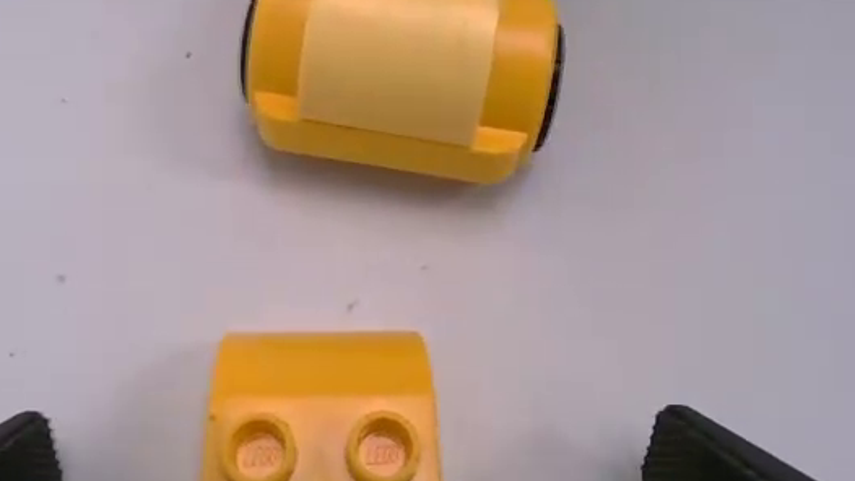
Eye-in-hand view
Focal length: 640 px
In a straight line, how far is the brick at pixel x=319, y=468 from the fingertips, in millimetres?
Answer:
12
